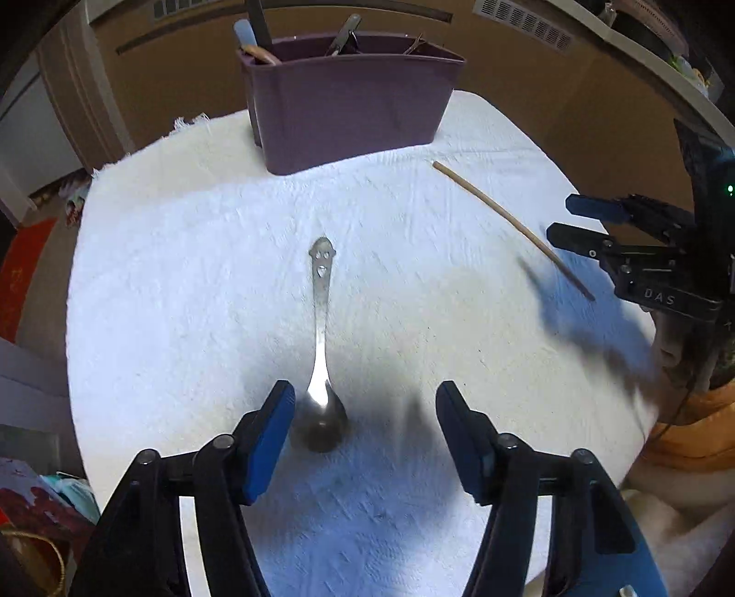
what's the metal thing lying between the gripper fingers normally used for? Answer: it's a spoon, used for eating, stirring or scooping food.
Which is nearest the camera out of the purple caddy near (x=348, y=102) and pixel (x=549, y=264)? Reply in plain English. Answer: The purple caddy near (x=348, y=102) and pixel (x=549, y=264) differ in depth, and the closer of them is the purple caddy near (x=348, y=102).
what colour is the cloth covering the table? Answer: white
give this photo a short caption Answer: robot gripper over a spoon on a table
